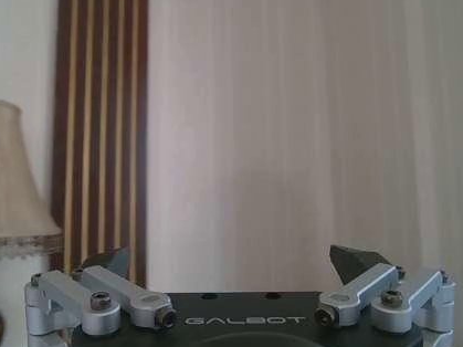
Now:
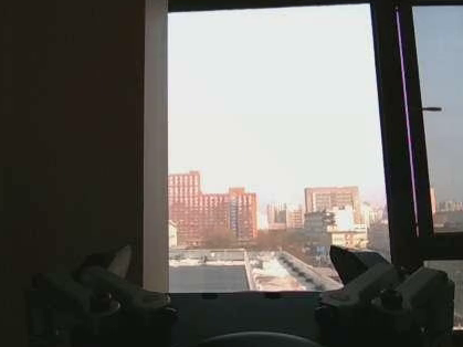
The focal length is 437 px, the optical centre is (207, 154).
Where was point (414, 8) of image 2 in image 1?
out of view
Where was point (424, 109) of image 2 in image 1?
out of view
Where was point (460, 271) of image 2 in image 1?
out of view
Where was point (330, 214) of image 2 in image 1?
out of view
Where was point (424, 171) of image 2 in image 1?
out of view
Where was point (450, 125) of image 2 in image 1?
out of view
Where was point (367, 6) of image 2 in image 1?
out of view
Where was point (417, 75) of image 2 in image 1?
out of view
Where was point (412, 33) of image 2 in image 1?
out of view
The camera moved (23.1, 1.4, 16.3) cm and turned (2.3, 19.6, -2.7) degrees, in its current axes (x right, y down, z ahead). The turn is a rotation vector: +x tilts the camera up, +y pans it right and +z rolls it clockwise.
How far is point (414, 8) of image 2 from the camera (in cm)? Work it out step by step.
Same point in image 1: out of view, so can't triangulate
Estimated depth ~ 238.7 cm
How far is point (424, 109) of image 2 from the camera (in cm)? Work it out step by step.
Same point in image 1: out of view, so can't triangulate
Estimated depth ~ 228.9 cm
